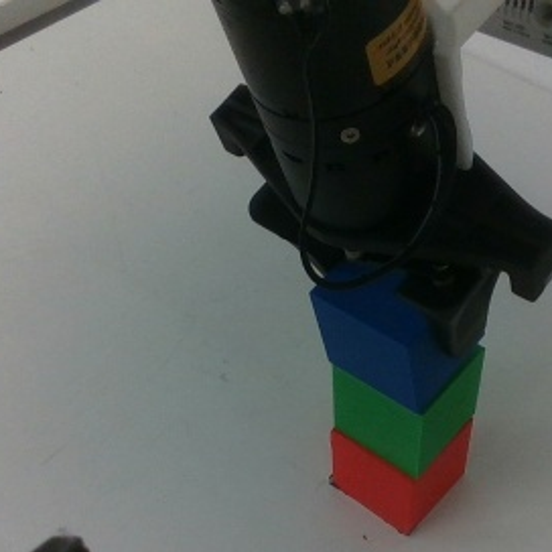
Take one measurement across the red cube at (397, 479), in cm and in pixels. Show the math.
Real size ≈ 6.5 cm
Edges: (334, 483), (459, 477)
Size in the image = √((459 − 334)² + (483 − 477)²) = 125 px
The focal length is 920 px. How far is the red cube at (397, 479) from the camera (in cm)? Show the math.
Depth = focal length × real size / size in the image = 920 × 6.5 / 125 = 47.8 cm
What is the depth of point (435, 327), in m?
0.342
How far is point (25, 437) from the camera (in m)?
0.513
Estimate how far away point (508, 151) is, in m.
0.654
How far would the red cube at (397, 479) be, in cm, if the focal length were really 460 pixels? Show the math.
Depth = focal length × real size / size in the image = 460 × 6.5 / 125 = 23.9 cm
